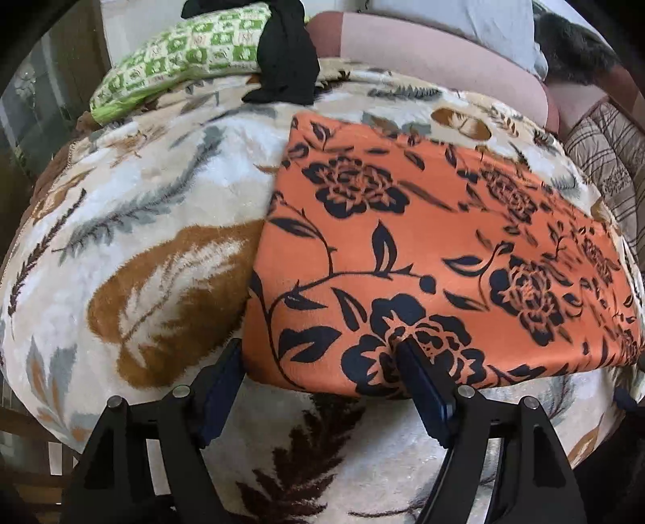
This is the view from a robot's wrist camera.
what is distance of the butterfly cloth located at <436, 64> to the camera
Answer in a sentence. I'd need a view that shows the butterfly cloth, and this one doesn't.
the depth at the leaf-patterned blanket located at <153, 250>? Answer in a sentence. Relative to the camera, the leaf-patterned blanket located at <153, 250> sits at a depth of 161 mm.
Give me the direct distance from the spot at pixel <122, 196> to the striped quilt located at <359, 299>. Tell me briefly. This photo doesn't show any striped quilt.
